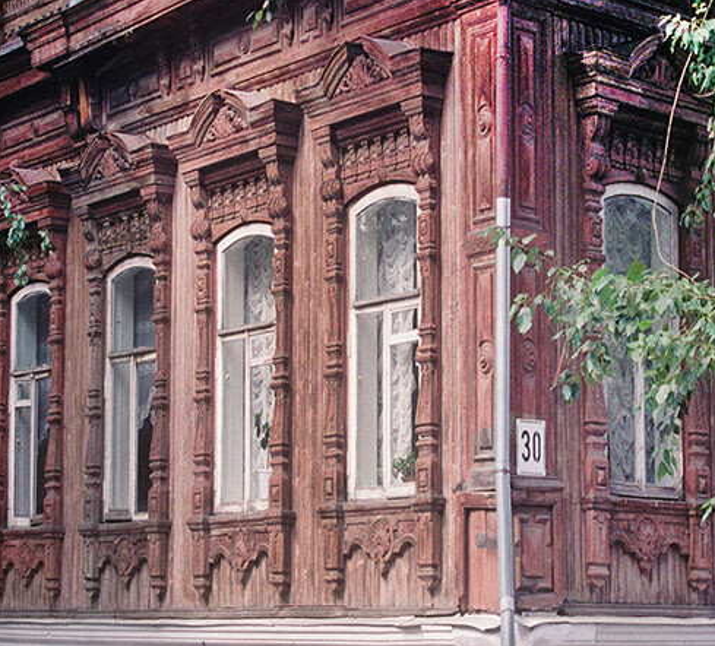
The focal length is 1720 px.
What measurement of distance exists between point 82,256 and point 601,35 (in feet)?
17.9

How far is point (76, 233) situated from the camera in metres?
15.7

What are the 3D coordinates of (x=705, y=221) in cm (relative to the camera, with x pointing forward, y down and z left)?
(1283, -76, -260)

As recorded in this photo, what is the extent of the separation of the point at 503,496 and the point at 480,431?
539 mm

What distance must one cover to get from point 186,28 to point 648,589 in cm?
610

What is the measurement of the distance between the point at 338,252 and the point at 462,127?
145 cm

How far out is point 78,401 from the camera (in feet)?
50.5

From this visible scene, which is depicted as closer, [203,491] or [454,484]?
[454,484]

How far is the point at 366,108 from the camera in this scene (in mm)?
12447

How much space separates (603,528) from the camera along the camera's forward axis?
1163 cm

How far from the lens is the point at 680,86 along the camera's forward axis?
38.2ft

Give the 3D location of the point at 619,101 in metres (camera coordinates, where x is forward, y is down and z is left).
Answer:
(12.06, -1.55, -1.83)

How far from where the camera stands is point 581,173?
12063mm

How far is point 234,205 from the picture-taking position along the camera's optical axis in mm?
13851

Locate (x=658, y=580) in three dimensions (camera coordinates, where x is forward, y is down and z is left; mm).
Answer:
(12065, 1811, -2114)

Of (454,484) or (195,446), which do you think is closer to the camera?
(454,484)

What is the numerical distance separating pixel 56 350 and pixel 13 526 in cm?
181

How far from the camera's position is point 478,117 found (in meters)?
11.7

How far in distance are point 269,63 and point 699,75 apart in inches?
176

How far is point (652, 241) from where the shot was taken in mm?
12836

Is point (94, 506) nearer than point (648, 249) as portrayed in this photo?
No
